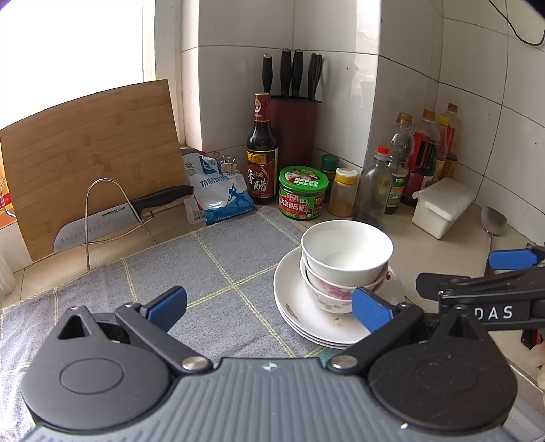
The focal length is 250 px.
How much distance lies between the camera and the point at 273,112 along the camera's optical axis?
19.75 inches

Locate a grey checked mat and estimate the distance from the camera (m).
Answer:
[211, 272], 0.382 m

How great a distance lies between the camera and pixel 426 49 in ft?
1.489

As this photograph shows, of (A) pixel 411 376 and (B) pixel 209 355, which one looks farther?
(B) pixel 209 355

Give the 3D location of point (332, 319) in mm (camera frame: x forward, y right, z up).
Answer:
(304, 79, -116)

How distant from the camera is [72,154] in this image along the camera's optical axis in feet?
1.058

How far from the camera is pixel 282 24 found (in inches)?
18.81

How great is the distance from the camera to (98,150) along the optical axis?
0.355m

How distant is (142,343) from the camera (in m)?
0.070

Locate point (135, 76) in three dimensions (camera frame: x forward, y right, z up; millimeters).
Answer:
(497, -344, 386)

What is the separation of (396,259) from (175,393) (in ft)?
1.471

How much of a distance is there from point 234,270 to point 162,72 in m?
0.473

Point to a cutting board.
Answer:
[89,156]

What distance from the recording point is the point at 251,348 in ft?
0.902

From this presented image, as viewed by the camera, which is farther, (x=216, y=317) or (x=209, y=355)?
(x=216, y=317)

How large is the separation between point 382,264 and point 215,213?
0.330 metres

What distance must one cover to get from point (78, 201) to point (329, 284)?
16.21 inches

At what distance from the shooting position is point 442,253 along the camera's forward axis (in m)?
0.437

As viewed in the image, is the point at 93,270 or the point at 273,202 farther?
the point at 273,202
